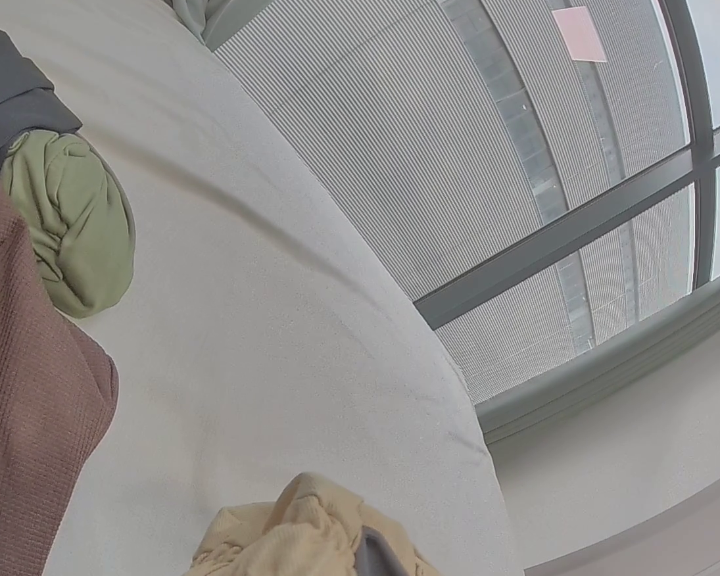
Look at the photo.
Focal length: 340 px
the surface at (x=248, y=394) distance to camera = 266 millimeters
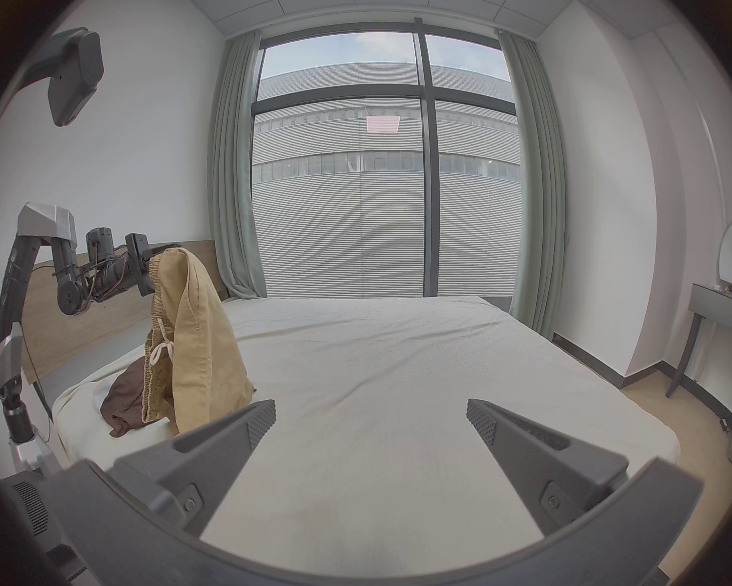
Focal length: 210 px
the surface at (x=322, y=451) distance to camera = 345 millimeters
